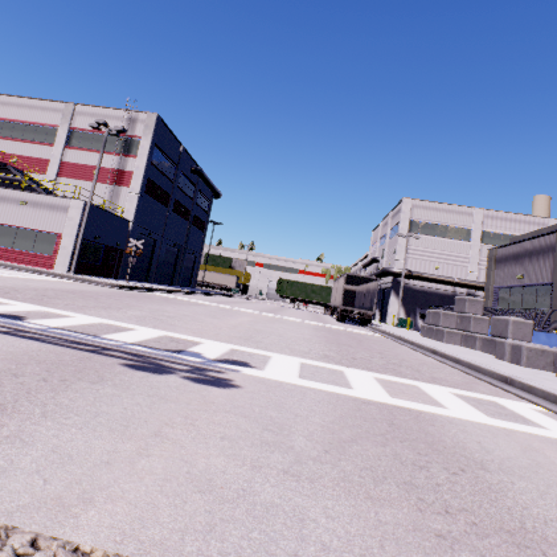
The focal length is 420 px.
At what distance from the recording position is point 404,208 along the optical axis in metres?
50.0

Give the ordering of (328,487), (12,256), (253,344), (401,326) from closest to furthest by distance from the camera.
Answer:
(328,487), (253,344), (12,256), (401,326)

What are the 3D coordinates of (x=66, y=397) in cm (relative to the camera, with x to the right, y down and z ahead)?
(-185, 101, 375)

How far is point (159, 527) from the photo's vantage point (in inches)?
85.6

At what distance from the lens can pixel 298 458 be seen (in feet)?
11.3

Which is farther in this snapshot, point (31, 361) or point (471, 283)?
point (471, 283)

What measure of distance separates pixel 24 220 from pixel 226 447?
30187mm

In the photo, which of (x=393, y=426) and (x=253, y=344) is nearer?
(x=393, y=426)

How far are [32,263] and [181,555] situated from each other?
30.2 meters

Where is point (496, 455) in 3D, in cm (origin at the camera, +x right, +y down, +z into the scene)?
(219, 174, 465)

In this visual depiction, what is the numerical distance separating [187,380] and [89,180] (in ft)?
118

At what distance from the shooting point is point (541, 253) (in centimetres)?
2281

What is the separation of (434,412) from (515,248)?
2314 centimetres

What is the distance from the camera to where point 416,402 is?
21.9ft

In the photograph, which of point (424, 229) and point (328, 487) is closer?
point (328, 487)

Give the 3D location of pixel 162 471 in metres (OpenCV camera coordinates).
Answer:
(-0.72, 1.17, 2.75)

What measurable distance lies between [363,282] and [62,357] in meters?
37.7

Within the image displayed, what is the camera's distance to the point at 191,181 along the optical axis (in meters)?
49.4

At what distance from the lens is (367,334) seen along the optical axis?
81.6 feet

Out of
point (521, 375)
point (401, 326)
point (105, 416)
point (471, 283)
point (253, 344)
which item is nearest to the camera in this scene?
point (105, 416)

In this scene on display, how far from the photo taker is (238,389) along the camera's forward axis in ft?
17.4

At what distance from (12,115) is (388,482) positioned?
45353 mm

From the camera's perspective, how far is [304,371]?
25.1 ft
